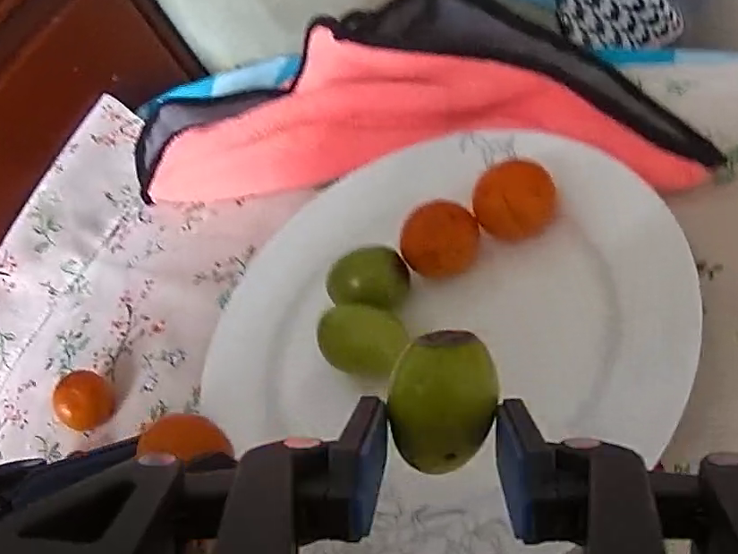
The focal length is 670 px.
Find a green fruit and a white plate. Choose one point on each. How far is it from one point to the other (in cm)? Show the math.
Green fruit: at (444, 392), depth ≈ 13.6 cm
White plate: at (588, 311), depth ≈ 23.7 cm
Difference across the image ≈ 5.4 cm
Depth difference = 23.7 - 13.6 = 10.1 cm
Distance = √(difference across the image² + depth difference²) = √(5.4² + 10.1²) = 11.5 cm
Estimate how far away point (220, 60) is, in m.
0.521
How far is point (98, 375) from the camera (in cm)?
30.7
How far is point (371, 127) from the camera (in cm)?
33.4
